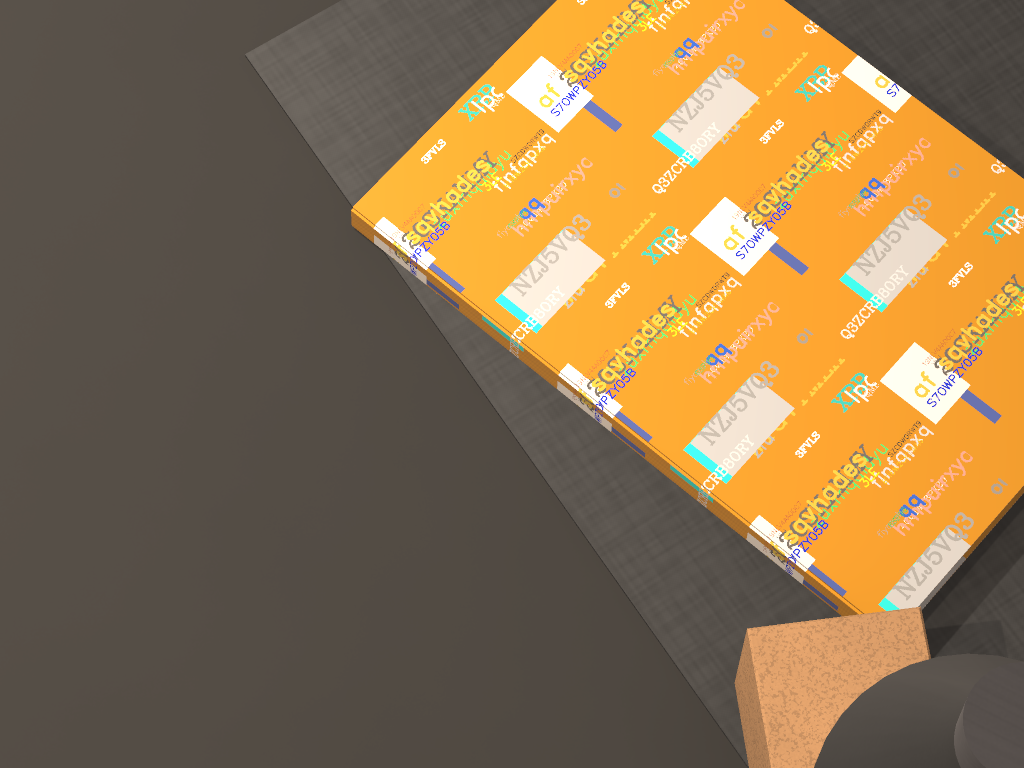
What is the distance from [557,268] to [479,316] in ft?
0.10

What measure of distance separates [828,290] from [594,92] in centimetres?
10.8

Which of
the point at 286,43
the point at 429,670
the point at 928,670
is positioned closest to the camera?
the point at 928,670

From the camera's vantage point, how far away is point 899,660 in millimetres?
1107

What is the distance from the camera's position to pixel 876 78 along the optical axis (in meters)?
1.24

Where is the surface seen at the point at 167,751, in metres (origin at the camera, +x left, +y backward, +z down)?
(0.111, -1.150, 0.119)

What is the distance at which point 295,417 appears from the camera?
1197 mm

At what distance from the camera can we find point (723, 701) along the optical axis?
1.16 metres

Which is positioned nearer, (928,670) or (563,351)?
(928,670)

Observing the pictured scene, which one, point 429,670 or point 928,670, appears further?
point 429,670

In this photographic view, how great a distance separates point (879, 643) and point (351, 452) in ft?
0.65

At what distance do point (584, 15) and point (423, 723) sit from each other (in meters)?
0.26

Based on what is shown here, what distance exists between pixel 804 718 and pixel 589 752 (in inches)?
3.38

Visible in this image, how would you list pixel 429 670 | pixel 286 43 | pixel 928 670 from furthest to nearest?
1. pixel 286 43
2. pixel 429 670
3. pixel 928 670

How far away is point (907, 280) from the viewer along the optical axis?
1.21 meters

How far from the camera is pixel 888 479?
1.18 m

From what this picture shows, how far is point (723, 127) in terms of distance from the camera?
122.7cm

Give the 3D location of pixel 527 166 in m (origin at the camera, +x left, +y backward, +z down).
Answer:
(-0.005, -1.220, -0.075)

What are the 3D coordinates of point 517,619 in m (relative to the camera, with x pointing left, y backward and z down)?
(-0.002, -1.170, 0.077)

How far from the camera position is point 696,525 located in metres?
1.18

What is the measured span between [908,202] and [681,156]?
0.260 feet

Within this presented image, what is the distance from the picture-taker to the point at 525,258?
1.21m
